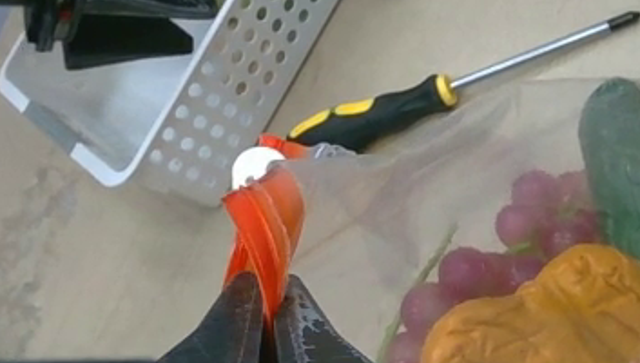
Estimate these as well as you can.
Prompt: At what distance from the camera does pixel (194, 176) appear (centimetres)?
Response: 47.8 centimetres

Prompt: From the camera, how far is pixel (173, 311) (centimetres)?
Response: 50.8 centimetres

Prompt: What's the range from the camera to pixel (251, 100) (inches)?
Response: 19.0 inches

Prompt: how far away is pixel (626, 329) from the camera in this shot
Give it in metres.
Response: 0.221 metres

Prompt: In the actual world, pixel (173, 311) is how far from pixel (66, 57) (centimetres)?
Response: 17.3 centimetres

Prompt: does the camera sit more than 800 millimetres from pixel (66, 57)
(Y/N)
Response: N

